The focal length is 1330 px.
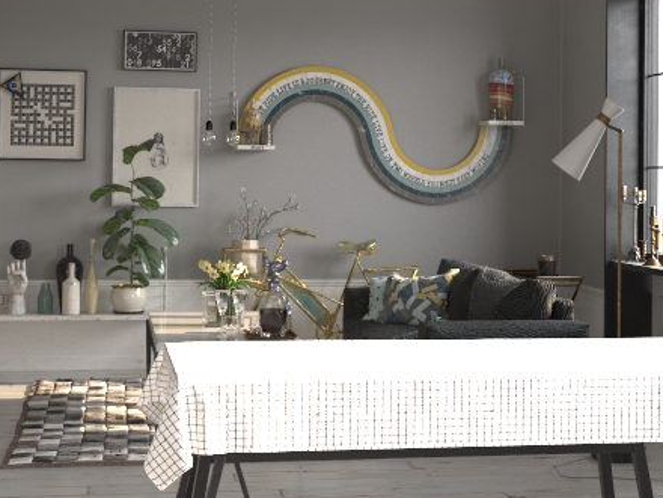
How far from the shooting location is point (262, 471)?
600 cm

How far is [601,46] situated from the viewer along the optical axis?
870 centimetres

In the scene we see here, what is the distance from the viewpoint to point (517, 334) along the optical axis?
6712mm

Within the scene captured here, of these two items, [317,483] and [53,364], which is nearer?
[317,483]

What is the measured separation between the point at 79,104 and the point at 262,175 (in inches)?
52.3

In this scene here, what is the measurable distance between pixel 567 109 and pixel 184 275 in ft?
9.60

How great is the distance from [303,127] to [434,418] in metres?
5.81

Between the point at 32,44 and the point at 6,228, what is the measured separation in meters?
1.24

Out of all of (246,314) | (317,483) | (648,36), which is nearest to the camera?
(317,483)

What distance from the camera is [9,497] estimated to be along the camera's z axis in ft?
18.1

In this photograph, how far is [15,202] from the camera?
8.92m

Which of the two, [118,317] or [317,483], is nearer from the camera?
[317,483]

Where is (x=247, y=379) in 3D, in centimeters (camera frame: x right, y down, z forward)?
(-22, 33, 349)

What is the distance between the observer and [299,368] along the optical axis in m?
3.69

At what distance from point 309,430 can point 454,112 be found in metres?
6.12

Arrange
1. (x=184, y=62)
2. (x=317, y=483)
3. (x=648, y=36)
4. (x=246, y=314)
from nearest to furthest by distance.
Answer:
(x=317, y=483) < (x=246, y=314) < (x=648, y=36) < (x=184, y=62)

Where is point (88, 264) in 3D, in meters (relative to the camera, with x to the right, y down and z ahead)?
(-1.63, 0.10, 9.02)

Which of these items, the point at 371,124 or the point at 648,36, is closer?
the point at 648,36

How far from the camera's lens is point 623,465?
6.21 meters

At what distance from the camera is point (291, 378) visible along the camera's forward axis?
3.53m

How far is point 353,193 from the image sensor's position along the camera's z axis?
929 cm

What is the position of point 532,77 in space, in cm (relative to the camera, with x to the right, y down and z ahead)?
(144, -122, 945)

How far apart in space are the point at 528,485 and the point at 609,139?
11.0 feet
